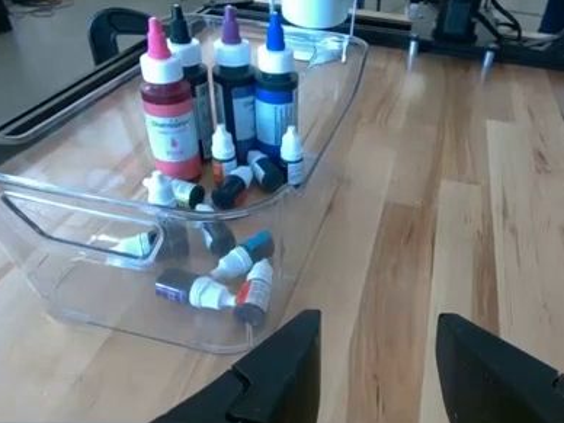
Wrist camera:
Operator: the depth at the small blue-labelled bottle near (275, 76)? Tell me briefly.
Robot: Estimated at 35.7 cm.
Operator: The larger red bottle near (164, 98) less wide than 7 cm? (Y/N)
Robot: Y.
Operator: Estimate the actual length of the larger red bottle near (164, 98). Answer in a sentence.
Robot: It's 11.5 cm long.
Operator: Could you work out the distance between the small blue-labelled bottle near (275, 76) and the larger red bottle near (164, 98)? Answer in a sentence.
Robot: They're about 8.2 cm apart.
